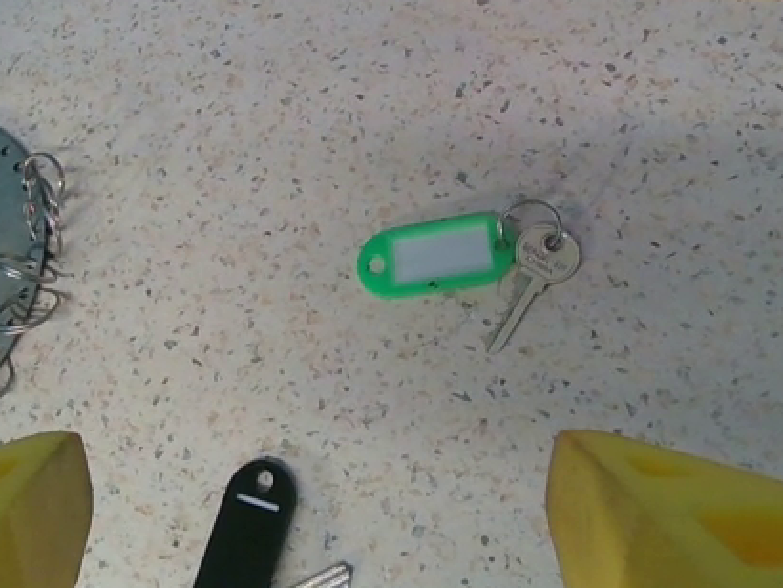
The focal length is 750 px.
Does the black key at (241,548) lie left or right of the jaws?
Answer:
left
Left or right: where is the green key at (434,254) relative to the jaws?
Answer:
right
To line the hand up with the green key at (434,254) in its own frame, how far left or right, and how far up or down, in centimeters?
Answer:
right 3.7 cm, down 4.7 cm
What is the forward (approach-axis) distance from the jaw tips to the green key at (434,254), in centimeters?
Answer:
13.0 cm
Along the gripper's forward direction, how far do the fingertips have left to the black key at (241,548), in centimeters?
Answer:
7.7 cm
